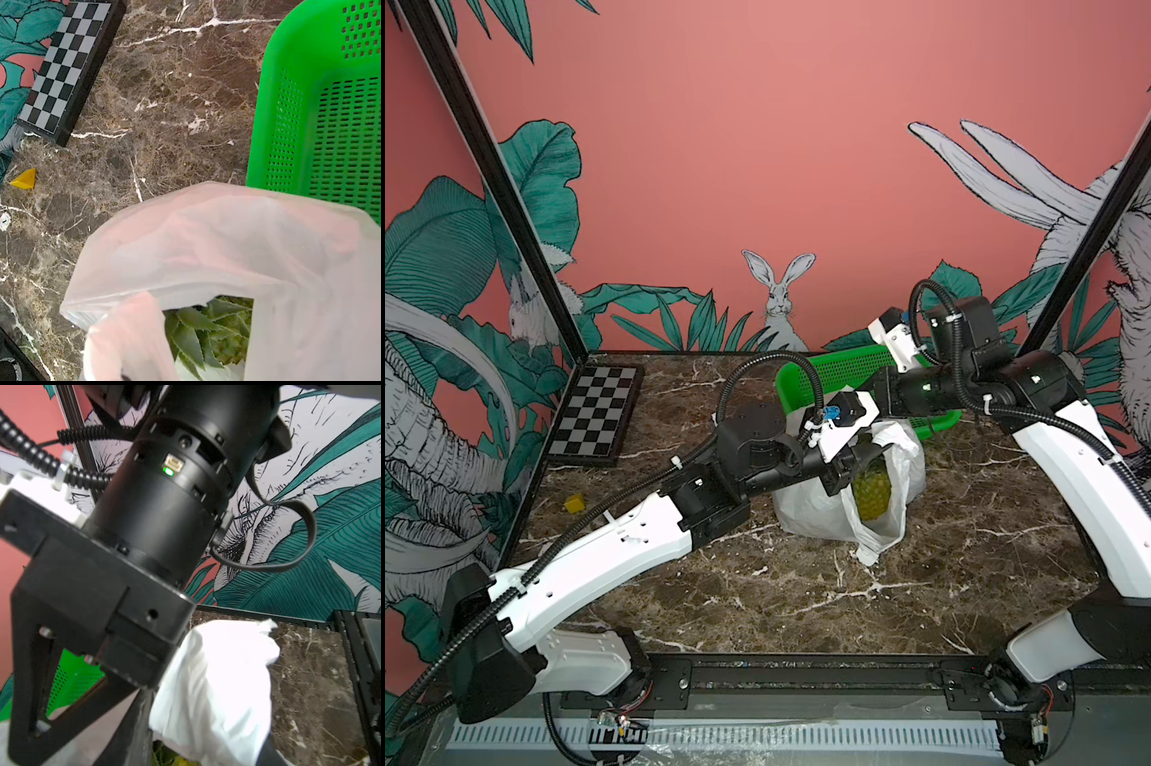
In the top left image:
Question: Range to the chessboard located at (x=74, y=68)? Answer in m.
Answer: 0.612 m

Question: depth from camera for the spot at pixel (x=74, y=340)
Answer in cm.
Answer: 49.1 cm

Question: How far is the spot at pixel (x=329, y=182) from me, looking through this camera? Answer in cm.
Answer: 43.3 cm

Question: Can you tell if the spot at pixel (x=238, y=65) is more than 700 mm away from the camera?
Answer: No

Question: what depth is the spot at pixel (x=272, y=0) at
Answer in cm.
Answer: 53.1 cm

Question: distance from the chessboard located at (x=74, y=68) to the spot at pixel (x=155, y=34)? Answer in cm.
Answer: 16.6 cm

